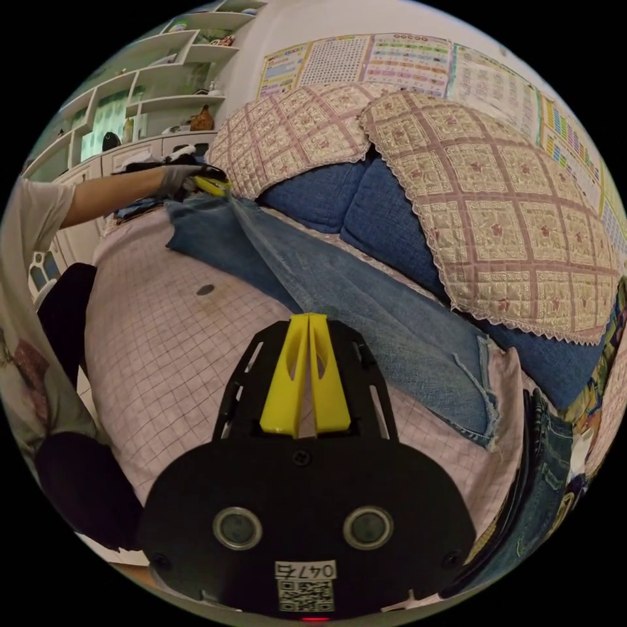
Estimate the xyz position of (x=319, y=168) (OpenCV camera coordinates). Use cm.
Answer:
(1.9, -44.9, 45.0)

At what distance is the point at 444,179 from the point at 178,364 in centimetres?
59.8

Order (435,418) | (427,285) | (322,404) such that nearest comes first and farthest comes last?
(322,404) < (435,418) < (427,285)

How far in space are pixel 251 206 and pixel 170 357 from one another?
1.936ft

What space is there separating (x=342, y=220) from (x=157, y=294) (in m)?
0.52

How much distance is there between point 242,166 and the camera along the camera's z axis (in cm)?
56.4

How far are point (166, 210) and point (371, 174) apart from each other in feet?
2.40

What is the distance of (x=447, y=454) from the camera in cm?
16.1

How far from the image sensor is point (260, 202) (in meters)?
0.61

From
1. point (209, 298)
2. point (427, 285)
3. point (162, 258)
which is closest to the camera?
point (209, 298)

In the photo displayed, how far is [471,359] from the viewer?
279 mm

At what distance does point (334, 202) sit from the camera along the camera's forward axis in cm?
49.0

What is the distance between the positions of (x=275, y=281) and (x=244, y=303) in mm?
72

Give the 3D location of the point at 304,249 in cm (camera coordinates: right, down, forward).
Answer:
(-2.2, -16.0, 42.1)

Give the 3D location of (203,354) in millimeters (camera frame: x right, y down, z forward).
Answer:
(-139, 47, 206)

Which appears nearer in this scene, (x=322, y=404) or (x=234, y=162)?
(x=322, y=404)

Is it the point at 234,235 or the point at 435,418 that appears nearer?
the point at 435,418

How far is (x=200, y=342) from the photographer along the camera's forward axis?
0.706 feet

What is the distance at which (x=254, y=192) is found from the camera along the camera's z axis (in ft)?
1.88

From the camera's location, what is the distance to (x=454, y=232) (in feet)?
0.97

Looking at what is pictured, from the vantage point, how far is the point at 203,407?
0.537 feet

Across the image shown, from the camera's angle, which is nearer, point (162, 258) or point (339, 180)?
point (162, 258)

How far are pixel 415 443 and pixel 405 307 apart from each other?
0.25 metres
